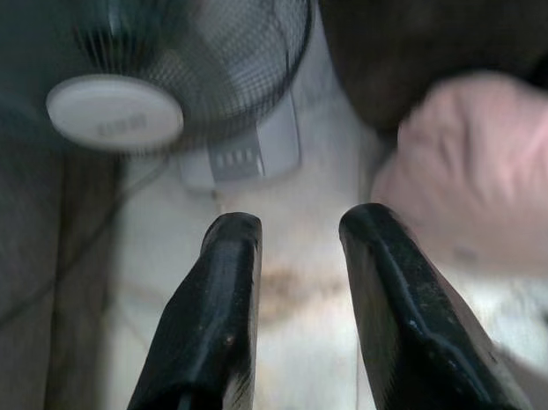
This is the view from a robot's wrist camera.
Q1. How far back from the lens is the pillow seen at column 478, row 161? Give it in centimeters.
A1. roughly 34.6cm

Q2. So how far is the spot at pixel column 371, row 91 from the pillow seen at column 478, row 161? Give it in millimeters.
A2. roughly 153mm

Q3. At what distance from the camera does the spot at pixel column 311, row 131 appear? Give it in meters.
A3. roughly 0.635m

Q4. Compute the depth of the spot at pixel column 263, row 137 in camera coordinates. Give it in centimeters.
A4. roughly 60.5cm

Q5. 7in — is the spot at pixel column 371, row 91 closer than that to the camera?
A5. no

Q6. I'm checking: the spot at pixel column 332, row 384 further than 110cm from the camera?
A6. no

